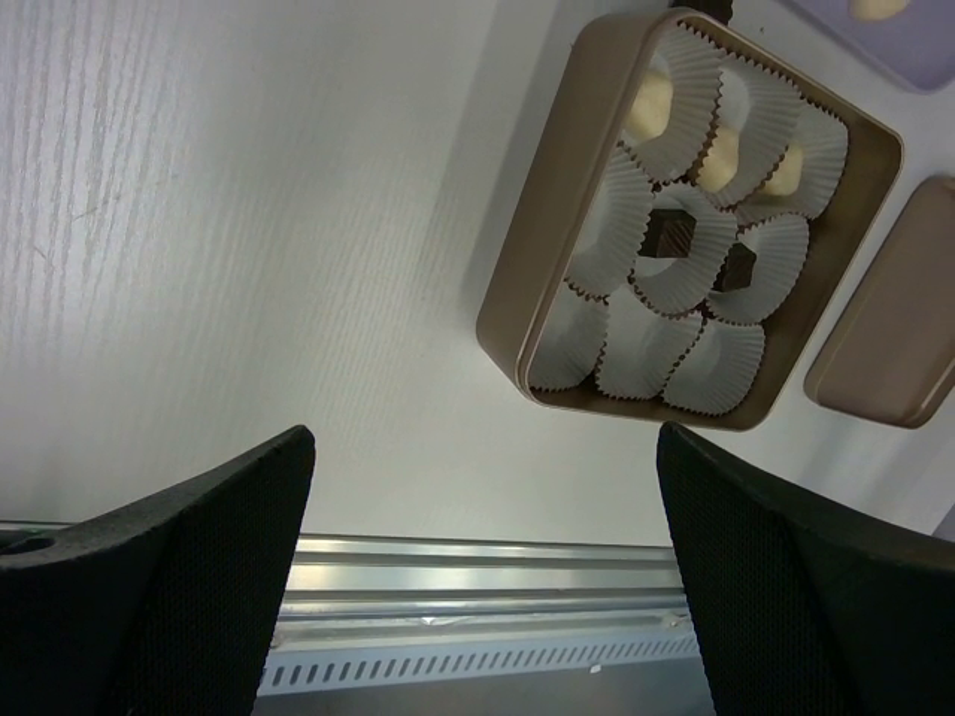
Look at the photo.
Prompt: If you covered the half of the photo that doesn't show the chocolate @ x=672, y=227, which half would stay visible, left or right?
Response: right

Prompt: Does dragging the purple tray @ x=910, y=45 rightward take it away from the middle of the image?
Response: yes

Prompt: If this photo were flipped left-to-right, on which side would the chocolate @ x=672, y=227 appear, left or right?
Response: left

